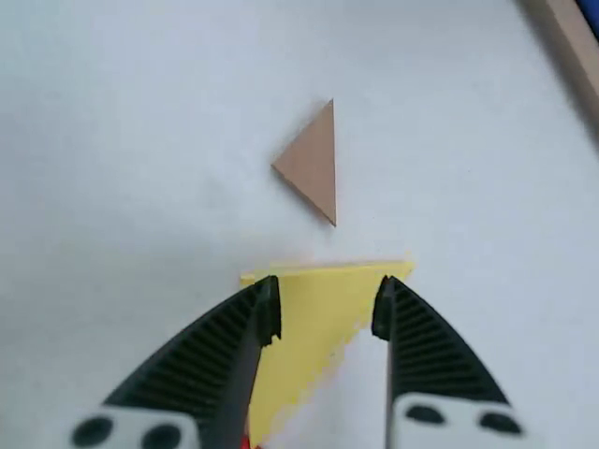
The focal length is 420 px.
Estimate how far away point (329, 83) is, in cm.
16.7
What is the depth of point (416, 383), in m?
0.084
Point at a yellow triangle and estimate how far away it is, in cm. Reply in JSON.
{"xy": [314, 323], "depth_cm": 16.7}
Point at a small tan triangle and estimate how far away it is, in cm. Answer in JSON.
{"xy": [314, 167], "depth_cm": 16.2}
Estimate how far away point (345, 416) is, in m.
0.176
